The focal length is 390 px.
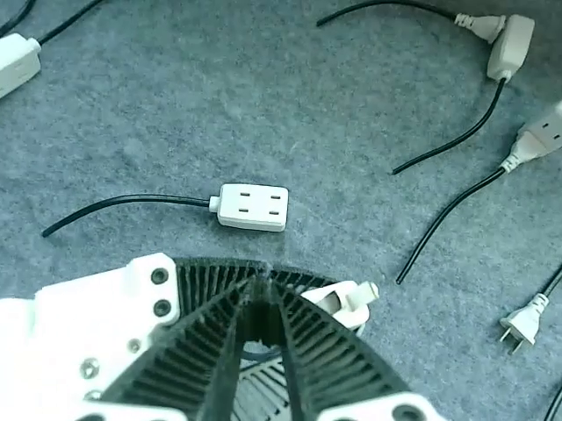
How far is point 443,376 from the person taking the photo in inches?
11.50

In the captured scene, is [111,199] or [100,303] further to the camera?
[111,199]

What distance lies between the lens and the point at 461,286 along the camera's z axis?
1.009ft

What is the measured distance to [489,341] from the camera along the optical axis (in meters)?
0.301

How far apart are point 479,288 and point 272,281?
24.5 centimetres

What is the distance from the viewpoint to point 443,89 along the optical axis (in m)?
0.343

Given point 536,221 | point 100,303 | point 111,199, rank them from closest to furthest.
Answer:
point 100,303 → point 111,199 → point 536,221

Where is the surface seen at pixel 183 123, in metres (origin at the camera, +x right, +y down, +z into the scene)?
(-0.084, -0.069, 0.313)

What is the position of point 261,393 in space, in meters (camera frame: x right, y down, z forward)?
(-0.009, 0.060, 0.132)

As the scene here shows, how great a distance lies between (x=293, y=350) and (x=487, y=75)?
13.54 inches

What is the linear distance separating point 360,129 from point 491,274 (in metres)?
0.155

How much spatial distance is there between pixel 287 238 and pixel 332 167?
0.068 metres

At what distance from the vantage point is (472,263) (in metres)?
0.312

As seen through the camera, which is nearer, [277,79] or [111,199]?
[111,199]

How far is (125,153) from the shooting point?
0.995 feet

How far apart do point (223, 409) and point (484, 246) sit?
0.285 meters

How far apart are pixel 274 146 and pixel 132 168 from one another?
11.0 cm

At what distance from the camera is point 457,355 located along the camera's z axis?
0.973 feet

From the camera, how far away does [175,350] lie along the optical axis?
8.8 cm

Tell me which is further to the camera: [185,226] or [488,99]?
[488,99]

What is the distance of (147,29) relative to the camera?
0.327m

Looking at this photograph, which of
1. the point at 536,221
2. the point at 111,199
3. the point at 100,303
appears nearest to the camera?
the point at 100,303

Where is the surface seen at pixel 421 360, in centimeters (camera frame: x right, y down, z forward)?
(9.7, 11.0, 29.3)
